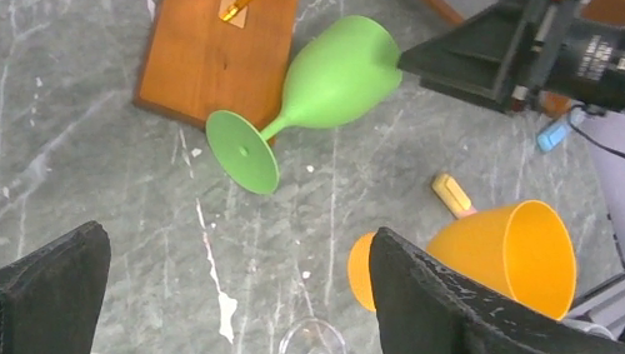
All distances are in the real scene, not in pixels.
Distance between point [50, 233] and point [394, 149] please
roughly 34.1cm
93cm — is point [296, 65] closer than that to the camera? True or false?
true
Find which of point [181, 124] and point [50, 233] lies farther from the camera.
It's point [181, 124].
